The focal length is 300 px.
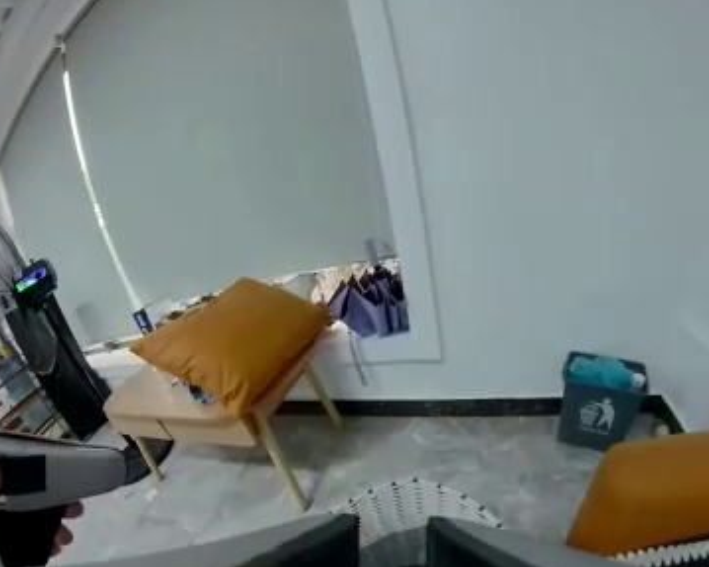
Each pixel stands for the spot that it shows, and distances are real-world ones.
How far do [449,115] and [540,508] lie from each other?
1089 mm

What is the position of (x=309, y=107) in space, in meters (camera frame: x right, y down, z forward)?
(-0.160, -0.599, 1.011)

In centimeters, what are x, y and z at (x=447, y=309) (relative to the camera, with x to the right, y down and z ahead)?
(28.3, 7.2, 89.0)

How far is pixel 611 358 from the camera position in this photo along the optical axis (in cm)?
67.5

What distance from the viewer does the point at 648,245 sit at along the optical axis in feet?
2.022

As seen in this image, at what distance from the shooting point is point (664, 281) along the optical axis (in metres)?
0.605

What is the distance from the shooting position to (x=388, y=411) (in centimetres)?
106.0

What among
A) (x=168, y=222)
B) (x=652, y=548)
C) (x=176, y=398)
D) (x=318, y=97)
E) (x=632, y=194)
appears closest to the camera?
(x=652, y=548)

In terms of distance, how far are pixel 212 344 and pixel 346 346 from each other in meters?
0.470

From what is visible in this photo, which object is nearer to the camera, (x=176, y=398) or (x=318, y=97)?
(x=176, y=398)

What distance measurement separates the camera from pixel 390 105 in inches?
31.62

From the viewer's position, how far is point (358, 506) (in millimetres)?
398

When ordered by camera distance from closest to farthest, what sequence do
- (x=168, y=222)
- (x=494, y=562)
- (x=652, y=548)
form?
1. (x=494, y=562)
2. (x=652, y=548)
3. (x=168, y=222)

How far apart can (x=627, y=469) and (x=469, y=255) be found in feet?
2.228

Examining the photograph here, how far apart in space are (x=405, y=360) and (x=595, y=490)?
2.462 feet

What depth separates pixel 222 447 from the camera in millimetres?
1147

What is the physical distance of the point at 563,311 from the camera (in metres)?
0.754

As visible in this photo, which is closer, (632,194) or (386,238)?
(632,194)

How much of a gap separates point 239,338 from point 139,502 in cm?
103.2

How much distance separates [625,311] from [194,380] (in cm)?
117.6

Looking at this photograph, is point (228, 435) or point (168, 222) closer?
point (228, 435)

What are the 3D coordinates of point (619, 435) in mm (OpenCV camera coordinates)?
(761, 391, 578)

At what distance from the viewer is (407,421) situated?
102.0 cm
